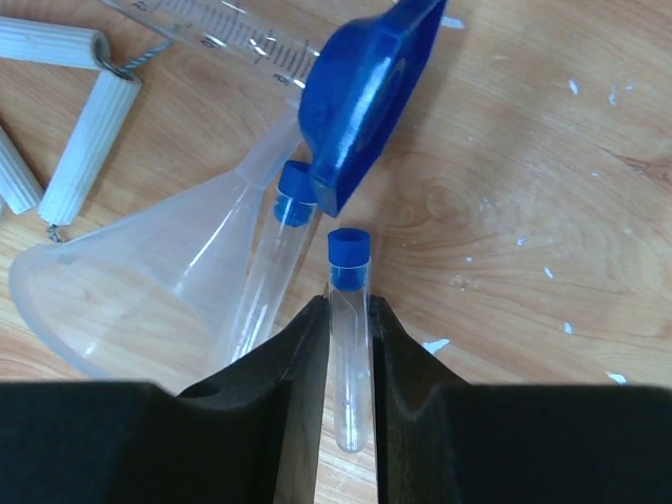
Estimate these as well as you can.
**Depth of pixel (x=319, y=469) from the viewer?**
It's 182 millimetres away.

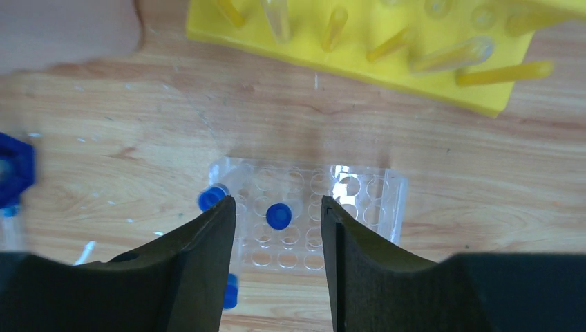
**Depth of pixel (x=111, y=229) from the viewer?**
It's 248 millimetres away.

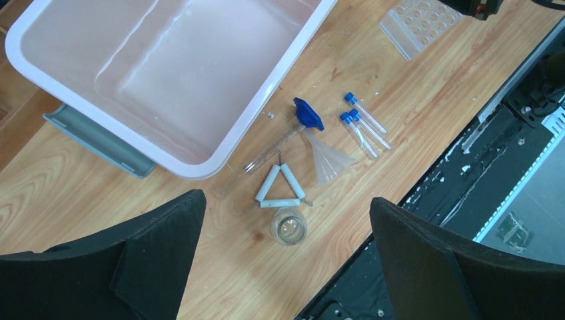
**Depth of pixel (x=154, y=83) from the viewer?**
It's 393 millimetres away.

